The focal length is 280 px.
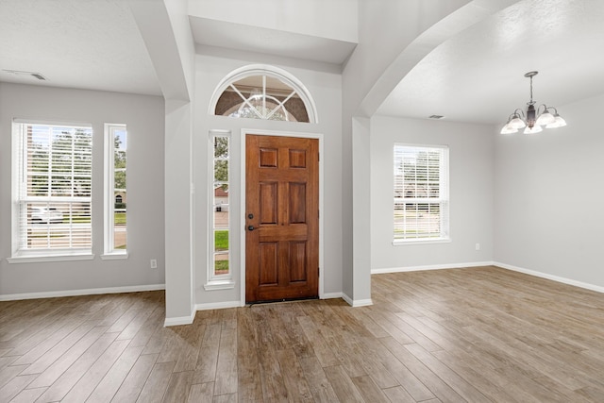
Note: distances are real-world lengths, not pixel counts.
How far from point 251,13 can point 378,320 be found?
3567 millimetres

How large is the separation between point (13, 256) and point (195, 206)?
2.71m

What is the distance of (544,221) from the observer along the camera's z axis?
4.84m

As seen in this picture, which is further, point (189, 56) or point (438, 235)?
point (438, 235)

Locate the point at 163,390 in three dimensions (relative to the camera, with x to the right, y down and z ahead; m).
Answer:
(-0.95, 1.30, 1.91)

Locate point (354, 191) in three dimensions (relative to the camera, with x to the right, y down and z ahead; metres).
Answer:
(0.65, -0.13, 3.45)

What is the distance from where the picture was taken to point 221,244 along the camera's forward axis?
11.4 feet

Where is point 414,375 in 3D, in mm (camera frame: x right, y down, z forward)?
(843, 1298, 2068)

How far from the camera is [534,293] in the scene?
3.93 meters

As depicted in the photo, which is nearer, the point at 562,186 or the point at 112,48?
the point at 112,48

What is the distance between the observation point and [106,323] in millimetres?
2979

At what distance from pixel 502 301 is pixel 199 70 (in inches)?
188

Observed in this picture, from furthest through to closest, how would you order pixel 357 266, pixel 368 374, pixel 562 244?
pixel 562 244 → pixel 357 266 → pixel 368 374

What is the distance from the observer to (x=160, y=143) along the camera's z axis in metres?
4.11

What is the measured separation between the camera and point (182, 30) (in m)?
2.50

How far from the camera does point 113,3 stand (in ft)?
7.50

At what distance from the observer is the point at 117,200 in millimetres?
4113

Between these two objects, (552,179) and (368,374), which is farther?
(552,179)

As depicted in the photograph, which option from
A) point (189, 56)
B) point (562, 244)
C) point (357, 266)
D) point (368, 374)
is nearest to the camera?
point (368, 374)

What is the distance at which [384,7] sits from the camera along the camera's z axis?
9.00 ft

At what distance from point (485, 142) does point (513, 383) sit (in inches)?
197

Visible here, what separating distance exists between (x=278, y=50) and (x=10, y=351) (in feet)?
13.1

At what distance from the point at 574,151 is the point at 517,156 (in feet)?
2.87
